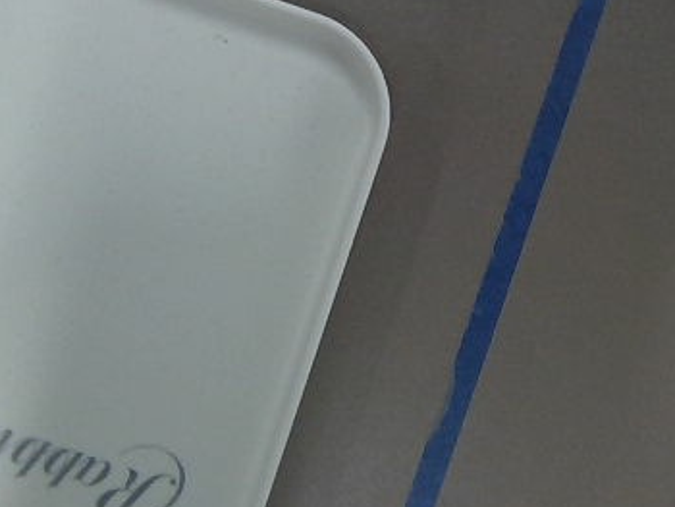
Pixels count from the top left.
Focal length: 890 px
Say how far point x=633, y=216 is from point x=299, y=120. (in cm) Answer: 12.3 cm
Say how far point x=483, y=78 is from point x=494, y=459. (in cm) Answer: 13.5 cm
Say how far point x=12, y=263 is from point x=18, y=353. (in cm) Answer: 3.1 cm
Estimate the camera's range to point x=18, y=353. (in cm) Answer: 32.7 cm
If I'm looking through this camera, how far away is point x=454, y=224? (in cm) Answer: 31.3 cm
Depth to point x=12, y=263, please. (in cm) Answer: 32.5 cm
